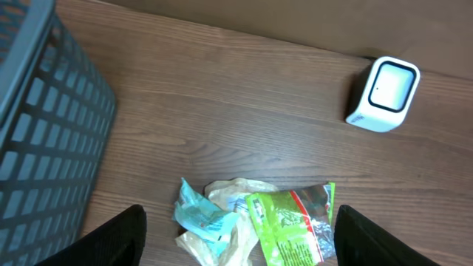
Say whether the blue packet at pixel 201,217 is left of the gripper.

Yep.

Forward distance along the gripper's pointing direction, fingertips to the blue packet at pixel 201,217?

210 mm.

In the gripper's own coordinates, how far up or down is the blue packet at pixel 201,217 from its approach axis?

212 mm down.

